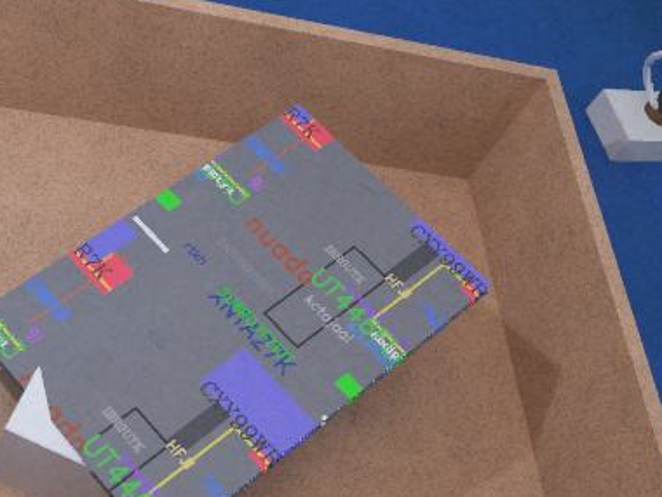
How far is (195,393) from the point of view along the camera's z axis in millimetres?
601

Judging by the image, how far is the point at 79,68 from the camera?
29.40 inches

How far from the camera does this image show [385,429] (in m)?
0.738

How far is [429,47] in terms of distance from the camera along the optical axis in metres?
0.789

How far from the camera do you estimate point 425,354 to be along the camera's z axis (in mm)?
787

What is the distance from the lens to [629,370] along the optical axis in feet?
2.275

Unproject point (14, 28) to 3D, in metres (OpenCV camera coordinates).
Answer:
(-0.200, -0.139, 0.710)

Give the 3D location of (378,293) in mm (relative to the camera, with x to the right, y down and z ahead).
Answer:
(27, 26, 651)

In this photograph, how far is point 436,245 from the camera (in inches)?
26.55

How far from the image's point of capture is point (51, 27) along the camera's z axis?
71.3 centimetres

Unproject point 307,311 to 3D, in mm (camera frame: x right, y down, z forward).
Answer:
(-13, 35, 638)

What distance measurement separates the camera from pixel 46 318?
2.008 ft
